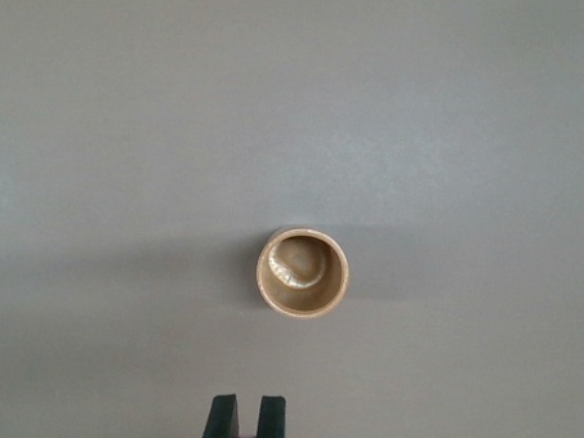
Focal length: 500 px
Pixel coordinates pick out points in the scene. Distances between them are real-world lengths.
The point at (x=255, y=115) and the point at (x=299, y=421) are 360 mm apart.
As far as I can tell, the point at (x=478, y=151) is 573 mm from the camera.
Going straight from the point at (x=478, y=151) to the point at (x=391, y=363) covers 264 mm.
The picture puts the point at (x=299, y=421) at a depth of 577 mm.
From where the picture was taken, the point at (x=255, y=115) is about 567 mm away.
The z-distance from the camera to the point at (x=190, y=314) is 572 mm.
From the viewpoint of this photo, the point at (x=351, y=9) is 565 mm away.
